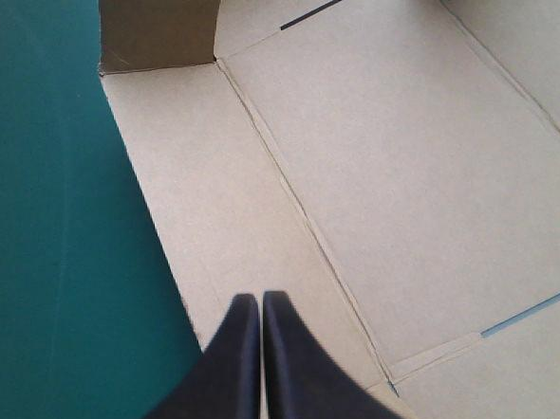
Prompt: How far off is the bare teal-green cover at (x=40, y=236) from the hand's fingertips? Round it.
Response: 30 cm

